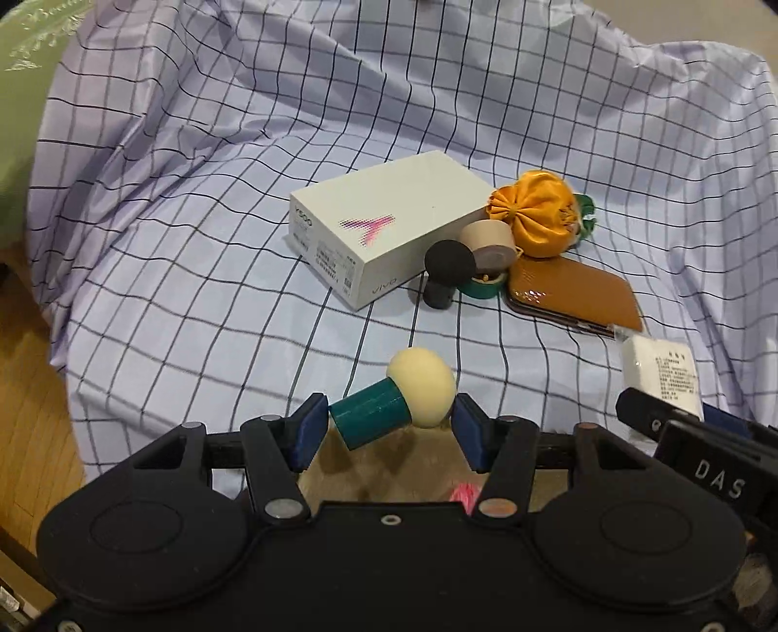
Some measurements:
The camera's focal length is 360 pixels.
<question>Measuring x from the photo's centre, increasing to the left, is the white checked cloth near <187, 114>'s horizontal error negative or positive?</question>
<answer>positive</answer>
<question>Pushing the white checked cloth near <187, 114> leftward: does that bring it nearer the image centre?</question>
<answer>no</answer>
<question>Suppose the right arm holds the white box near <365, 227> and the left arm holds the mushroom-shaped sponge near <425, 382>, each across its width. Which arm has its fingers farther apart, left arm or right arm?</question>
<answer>right arm</answer>
